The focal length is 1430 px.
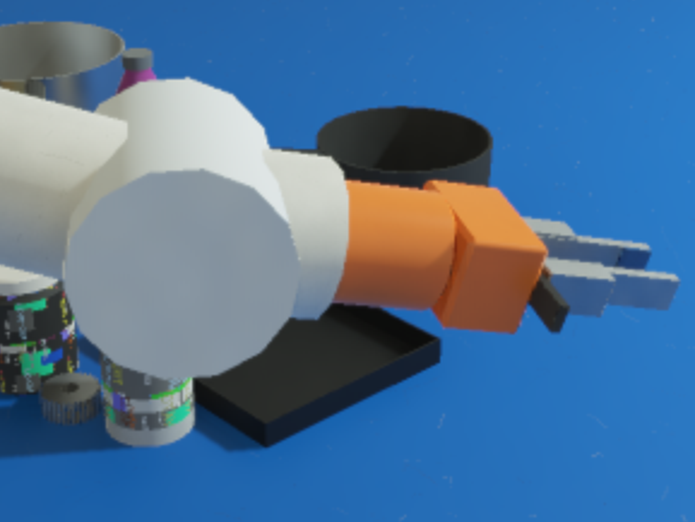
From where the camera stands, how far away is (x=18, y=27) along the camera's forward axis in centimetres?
165.3

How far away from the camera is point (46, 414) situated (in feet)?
3.67

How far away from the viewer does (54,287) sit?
3.695 ft

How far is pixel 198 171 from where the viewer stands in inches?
23.35

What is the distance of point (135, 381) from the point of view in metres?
1.06

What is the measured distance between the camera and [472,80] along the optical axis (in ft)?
5.96

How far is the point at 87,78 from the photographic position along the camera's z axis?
151.3cm

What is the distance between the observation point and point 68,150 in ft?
2.04
